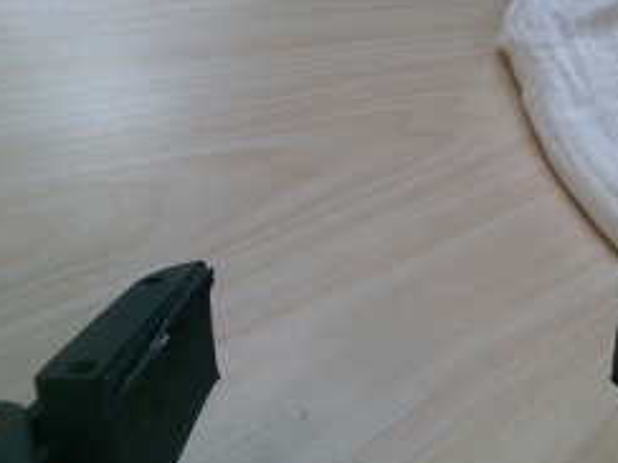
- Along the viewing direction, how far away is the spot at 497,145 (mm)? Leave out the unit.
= 261
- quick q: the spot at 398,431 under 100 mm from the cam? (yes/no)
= No.
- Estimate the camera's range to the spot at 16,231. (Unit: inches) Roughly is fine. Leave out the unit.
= 7
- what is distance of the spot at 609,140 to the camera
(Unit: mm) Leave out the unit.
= 265
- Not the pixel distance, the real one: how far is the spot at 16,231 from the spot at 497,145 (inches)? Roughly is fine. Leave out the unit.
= 8
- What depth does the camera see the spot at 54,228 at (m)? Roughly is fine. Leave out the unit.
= 0.17
